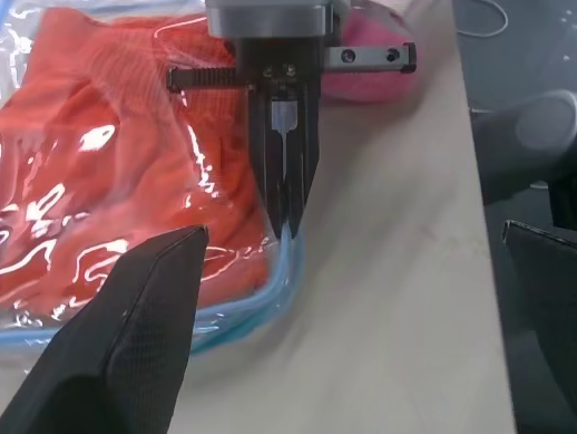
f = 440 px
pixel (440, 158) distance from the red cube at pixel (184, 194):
Not in this picture
orange cloth in frame:
Yes
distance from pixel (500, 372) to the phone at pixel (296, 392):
Not visible
pixel (459, 264) depth estimate:
248 mm
lens-to-pixel (561, 187) distance:
424 mm
